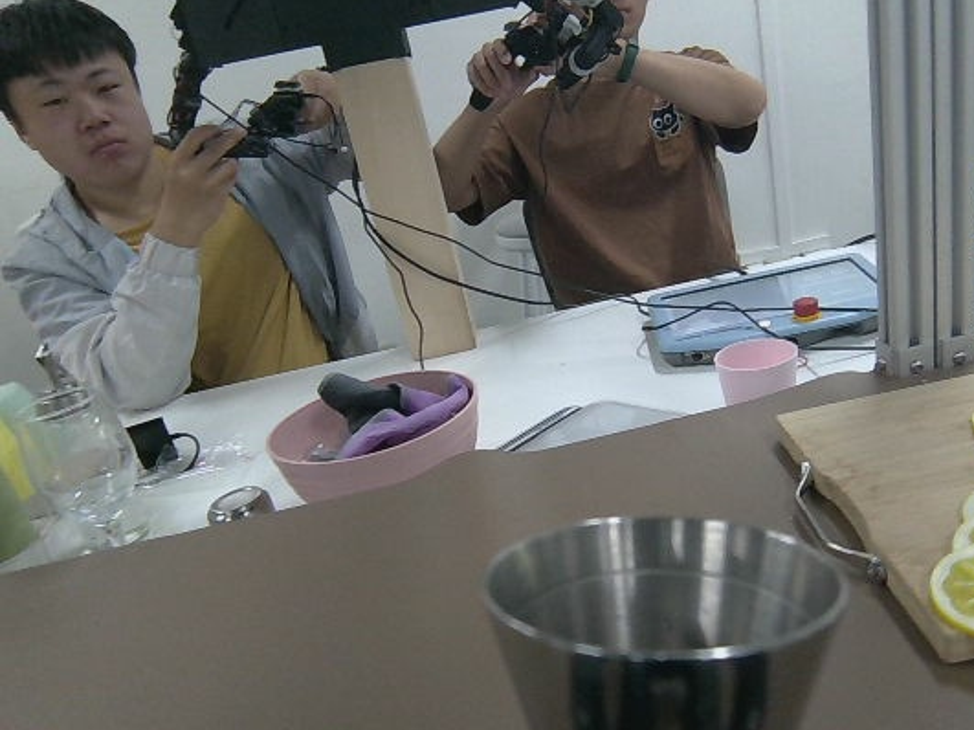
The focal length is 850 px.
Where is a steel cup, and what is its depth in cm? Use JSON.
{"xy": [666, 683], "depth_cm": 13.7}
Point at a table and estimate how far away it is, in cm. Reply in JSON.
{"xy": [241, 663], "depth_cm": 46.9}
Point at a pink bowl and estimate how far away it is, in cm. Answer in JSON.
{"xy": [375, 446], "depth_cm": 73.4}
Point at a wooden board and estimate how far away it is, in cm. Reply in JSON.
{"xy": [879, 474], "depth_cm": 49.1}
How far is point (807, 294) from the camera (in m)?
1.07
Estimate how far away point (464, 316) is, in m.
1.20
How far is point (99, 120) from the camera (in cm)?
114.5
